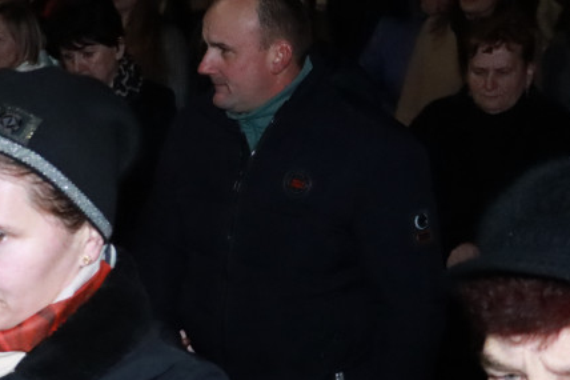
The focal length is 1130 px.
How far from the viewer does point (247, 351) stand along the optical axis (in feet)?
10.7

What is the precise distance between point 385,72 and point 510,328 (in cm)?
591

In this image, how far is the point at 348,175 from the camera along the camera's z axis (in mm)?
3176

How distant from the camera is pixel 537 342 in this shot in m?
1.55

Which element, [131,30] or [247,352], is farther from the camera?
[131,30]

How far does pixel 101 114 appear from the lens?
6.45ft

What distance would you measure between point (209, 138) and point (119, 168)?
1.41m

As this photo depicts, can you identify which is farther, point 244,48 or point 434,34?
point 434,34

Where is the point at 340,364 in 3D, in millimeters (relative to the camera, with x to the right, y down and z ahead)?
(159, 503, 3276)

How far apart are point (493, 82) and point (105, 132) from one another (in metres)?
2.84

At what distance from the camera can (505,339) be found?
62.4 inches

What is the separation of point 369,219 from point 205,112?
653mm

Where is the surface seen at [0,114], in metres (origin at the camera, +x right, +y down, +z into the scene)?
(-0.47, -0.13, 1.83)

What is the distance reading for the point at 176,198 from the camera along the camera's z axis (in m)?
3.50

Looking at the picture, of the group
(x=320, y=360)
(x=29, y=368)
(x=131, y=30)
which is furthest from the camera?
(x=131, y=30)

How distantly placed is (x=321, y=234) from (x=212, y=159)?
434 mm

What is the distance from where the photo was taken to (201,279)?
3.37 m

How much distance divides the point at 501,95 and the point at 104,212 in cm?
290

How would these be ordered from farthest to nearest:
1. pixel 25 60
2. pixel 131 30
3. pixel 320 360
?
1. pixel 131 30
2. pixel 25 60
3. pixel 320 360

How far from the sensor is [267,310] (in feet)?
10.6

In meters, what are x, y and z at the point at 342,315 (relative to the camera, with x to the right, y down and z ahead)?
(0.16, 0.36, 3.26)

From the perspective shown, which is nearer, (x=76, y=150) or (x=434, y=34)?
(x=76, y=150)

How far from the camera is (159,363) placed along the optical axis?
1.87 metres
